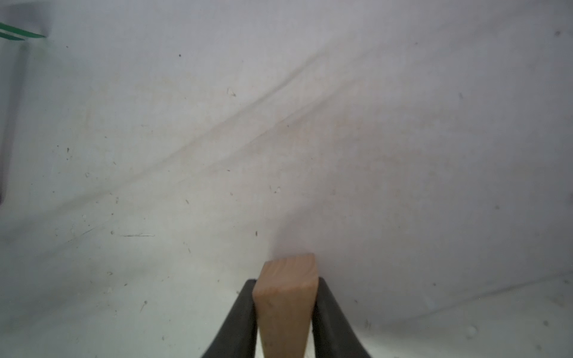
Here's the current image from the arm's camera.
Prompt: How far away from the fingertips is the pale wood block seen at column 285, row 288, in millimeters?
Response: 19 mm

